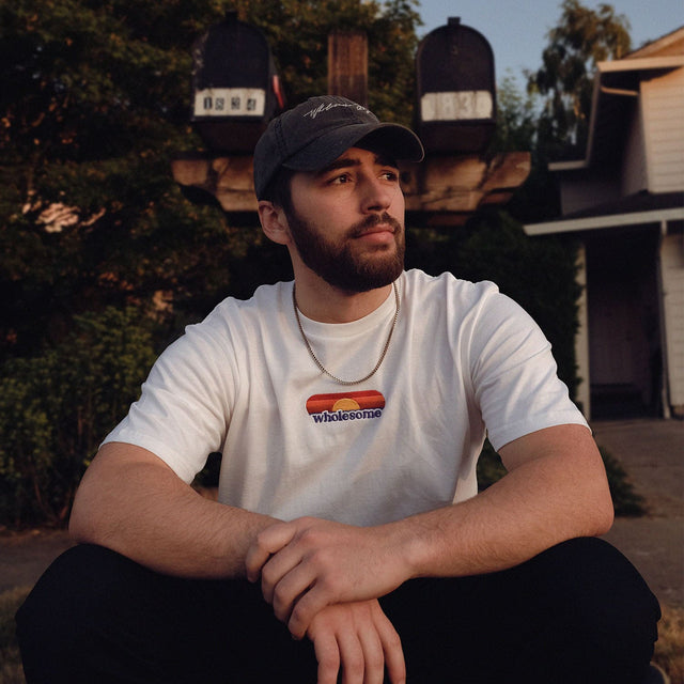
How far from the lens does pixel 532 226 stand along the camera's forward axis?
9336mm

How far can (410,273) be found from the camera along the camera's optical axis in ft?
7.52

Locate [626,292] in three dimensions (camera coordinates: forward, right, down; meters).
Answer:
(13.38, 5.59, -0.97)

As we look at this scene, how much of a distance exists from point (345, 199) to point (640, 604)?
1.35 m

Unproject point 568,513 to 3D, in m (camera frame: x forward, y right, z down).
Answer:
(1.57, 0.52, 0.40)

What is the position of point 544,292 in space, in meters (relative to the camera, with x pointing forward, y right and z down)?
(8.59, 2.55, -0.63)

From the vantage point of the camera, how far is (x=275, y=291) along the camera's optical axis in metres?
2.32

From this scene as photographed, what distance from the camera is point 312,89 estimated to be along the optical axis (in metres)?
10.5

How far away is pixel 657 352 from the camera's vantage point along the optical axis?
35.8 feet

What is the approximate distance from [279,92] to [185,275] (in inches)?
307

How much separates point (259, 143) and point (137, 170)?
7941 mm

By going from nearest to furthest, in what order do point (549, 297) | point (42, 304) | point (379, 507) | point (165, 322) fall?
1. point (379, 507)
2. point (165, 322)
3. point (549, 297)
4. point (42, 304)

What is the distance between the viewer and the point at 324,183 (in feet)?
6.93

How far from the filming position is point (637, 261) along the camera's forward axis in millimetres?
12562

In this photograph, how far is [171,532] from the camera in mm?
1605

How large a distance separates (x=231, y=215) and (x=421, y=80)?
130 centimetres

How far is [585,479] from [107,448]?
123 cm

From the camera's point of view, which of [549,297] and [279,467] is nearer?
[279,467]

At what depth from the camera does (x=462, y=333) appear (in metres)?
1.97

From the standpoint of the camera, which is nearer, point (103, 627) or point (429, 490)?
point (103, 627)

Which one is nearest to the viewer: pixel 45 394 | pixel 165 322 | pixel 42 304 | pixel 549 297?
pixel 45 394

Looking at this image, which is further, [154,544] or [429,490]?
[429,490]

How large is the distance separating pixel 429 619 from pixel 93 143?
10629 mm
